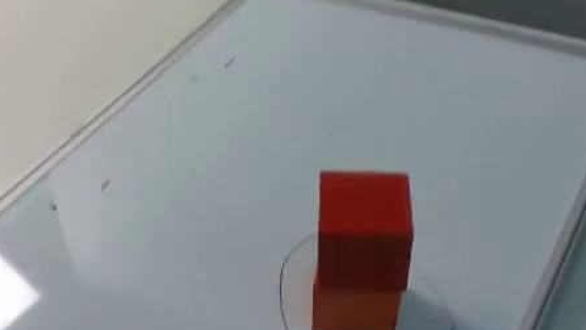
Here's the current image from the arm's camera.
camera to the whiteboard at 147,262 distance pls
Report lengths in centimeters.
Roughly 54.5 centimeters.

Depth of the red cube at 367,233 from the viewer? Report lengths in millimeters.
It's roughly 415 millimeters from the lens.

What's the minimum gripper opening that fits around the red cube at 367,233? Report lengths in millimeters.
About 48 millimeters.

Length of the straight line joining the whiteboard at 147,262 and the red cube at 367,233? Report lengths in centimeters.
18.5 centimeters or so.

